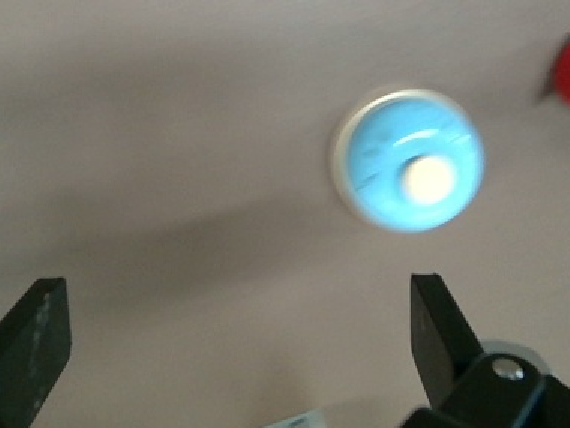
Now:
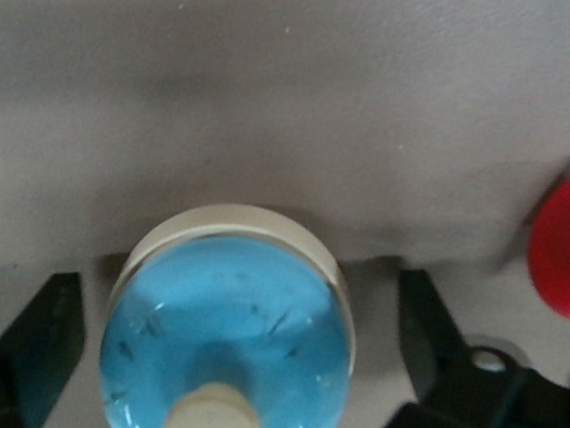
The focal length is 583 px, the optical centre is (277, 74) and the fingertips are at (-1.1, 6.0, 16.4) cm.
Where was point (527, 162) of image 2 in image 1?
[547, 41]
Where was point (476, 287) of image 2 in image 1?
[529, 112]
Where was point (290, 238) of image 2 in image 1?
[433, 97]
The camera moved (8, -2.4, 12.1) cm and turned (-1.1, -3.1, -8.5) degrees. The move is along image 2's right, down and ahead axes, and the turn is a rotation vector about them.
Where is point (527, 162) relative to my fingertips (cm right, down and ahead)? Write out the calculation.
Match in image 1: (547, 41)
Lens distortion: small
With the camera's turn undone = (547, 41) rotated by (1.1, 3.1, 8.5) degrees = (589, 73)
Parallax in y = 73 - 162 = -89 px
Pixels from centre = 73 - 74 = -1 px
Depth = (focal length * move down - pixels from centre * move ahead) / parallax = (583 * (-2.4) - (-1) * 12.1) / (-89) = (-1399.2 - (-12.1)) / (-89) = -1387.1 / (-89) = 15.6 cm
Right of the camera = (x - centre x) * depth / focal length = (527 - 277) * 15.6 / 583 = 6.7 cm
Down from the camera = (y - centre y) * depth / focal length = (162 - 74) * 15.6 / 583 = 2.4 cm
Offset = (right, down, depth) - fingertips = (6.7, 2.4, 15.6) - (-1.1, 6.0, 16.4) = (7.8, -3.6, -0.8) cm
Between the fingers? no
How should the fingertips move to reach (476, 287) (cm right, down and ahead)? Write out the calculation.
Match in image 1: (529, 112)
Lens distortion: small
With the camera's turn undone = (529, 112) rotated by (1.1, 3.1, 8.5) degrees = (559, 142)
Parallax in y = 142 - 287 = -145 px
Pixels from centre = 142 - 74 = 68 px
Depth = (focal length * move down - pixels from centre * move ahead) / parallax = (583 * (-2.4) - 68 * 12.1) / (-145) = (-1399.2 - 822.8) / (-145) = -2222 / (-145) = 15.3 cm
Right of the camera = (x - centre x) * depth / focal length = (476 - 277) * 15.3 / 583 = 5.2 cm
Down from the camera = (y - centre y) * depth / focal length = (287 - 74) * 15.3 / 583 = 5.6 cm
Offset = (right, down, depth) - fingertips = (5.2, 5.6, 15.3) - (-1.1, 6.0, 16.4) = (6.3, -0.4, -1.1) cm
Between the fingers? no
